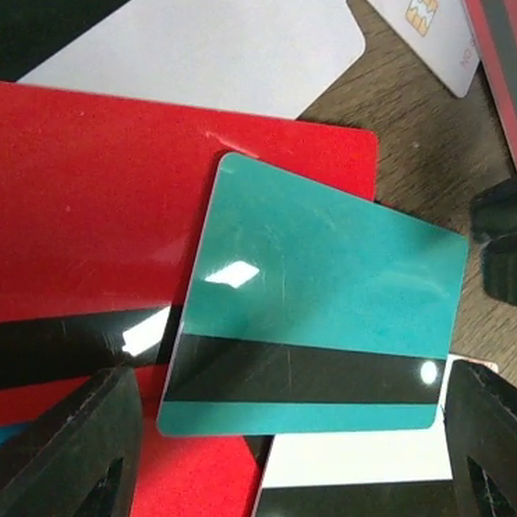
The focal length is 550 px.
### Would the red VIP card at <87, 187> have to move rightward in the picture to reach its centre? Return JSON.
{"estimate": "yes"}

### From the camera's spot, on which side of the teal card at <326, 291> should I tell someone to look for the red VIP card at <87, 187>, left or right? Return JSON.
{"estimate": "left"}

